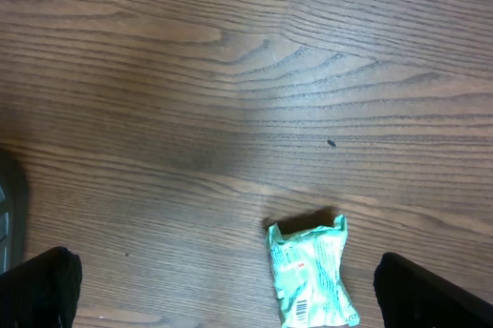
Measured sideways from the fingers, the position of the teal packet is 84 mm right.
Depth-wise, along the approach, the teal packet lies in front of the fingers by 124 mm.
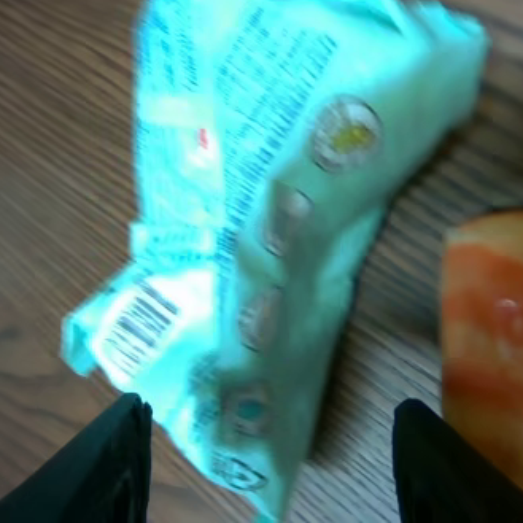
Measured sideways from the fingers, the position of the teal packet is 4 mm right.
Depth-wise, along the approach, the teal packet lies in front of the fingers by 18 mm.
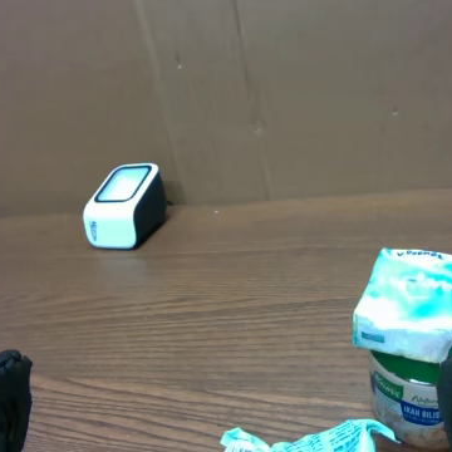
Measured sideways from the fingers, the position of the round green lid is 87 mm right.
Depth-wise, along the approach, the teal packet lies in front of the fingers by 75 mm.
